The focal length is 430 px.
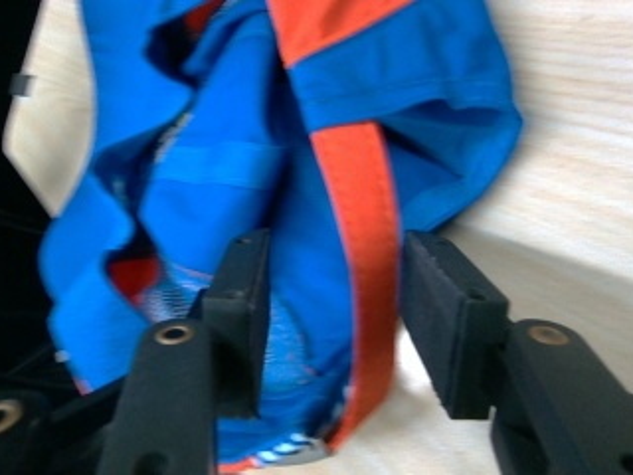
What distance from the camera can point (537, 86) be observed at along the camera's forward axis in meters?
0.106

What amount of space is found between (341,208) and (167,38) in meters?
0.130

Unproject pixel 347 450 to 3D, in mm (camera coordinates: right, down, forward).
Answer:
(9, 62, 125)

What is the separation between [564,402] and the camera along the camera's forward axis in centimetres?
5.1

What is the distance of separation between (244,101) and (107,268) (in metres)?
0.084

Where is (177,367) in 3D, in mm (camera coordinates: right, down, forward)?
(-21, 19, 63)

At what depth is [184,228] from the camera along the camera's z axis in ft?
0.463

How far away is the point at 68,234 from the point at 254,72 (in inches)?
5.04

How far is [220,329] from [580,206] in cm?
8.2

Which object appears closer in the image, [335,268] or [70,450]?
[70,450]

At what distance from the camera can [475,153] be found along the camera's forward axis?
0.094 meters

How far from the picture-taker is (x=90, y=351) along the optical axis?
13.9cm

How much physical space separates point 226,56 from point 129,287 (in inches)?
3.74

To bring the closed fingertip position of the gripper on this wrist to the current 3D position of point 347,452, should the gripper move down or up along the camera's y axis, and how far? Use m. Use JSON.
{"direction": "down", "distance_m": 0.056}

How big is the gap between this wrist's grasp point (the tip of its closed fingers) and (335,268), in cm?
1.9

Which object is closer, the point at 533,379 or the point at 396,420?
the point at 533,379

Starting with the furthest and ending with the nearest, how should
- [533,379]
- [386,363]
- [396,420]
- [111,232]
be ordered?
[111,232] > [396,420] > [386,363] > [533,379]

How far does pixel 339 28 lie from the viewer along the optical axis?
10.2 centimetres

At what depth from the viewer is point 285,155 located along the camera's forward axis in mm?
129

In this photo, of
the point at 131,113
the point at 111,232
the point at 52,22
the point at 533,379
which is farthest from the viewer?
the point at 52,22

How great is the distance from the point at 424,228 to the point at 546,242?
0.030 metres

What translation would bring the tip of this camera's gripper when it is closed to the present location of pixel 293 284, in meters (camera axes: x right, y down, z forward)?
(-0.011, 0.008, 0.020)

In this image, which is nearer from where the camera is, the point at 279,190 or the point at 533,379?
the point at 533,379

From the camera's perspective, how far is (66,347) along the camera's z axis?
0.483ft

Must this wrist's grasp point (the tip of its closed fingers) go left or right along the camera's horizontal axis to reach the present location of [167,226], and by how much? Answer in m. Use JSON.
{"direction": "left", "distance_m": 0.056}

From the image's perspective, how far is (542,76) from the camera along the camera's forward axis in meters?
0.106

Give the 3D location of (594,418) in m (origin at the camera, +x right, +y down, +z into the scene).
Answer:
(0.031, 0.020, 0.049)
